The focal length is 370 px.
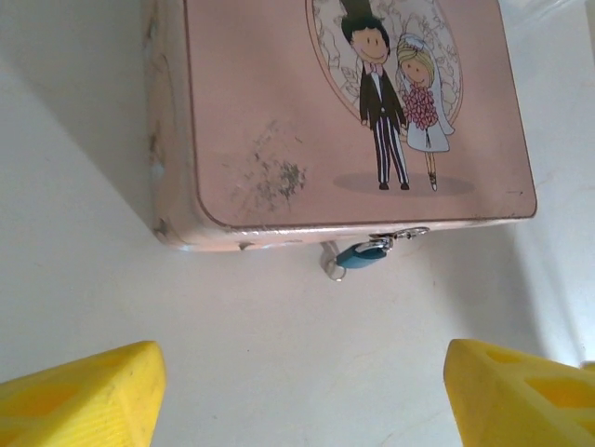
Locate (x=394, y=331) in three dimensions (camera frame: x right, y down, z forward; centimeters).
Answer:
(7.6, 8.6, 28.7)

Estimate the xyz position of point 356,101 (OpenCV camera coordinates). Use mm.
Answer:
(30, -62, 186)

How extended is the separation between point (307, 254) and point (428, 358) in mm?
142

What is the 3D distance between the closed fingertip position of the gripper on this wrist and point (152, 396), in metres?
0.038

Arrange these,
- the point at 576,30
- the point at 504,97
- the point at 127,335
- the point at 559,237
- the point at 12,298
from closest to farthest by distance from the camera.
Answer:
the point at 12,298 → the point at 127,335 → the point at 504,97 → the point at 559,237 → the point at 576,30

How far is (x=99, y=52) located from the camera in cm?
20.6

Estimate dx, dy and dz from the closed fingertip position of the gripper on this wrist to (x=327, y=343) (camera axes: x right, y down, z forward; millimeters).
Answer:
(19, 48, 160)

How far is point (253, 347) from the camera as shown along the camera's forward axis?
226 mm

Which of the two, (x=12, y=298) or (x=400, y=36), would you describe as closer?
(x=12, y=298)

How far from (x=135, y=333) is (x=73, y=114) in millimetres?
122

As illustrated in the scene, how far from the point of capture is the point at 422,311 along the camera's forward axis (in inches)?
12.07

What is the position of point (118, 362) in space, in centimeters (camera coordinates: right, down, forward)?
(-3.9, 3.0, 7.8)

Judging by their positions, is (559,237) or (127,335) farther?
(559,237)

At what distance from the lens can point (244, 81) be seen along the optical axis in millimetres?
153

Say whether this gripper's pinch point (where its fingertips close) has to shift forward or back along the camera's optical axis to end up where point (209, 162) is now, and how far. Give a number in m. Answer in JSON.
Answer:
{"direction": "forward", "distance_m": 0.048}

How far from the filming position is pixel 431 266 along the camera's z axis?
32.1 centimetres

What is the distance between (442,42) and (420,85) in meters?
0.046

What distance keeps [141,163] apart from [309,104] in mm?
105

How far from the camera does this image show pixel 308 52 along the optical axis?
0.571ft

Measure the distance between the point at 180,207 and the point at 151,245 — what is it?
0.062 meters

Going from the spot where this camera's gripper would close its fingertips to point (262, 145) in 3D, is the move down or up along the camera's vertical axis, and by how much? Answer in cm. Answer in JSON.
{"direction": "up", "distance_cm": 6.7}

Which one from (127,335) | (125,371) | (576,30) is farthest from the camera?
(576,30)

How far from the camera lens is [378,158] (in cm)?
18.9

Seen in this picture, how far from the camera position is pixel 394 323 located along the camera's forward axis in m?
0.289

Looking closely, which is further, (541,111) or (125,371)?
(541,111)

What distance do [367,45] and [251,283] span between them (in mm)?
155

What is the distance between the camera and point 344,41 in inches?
7.42
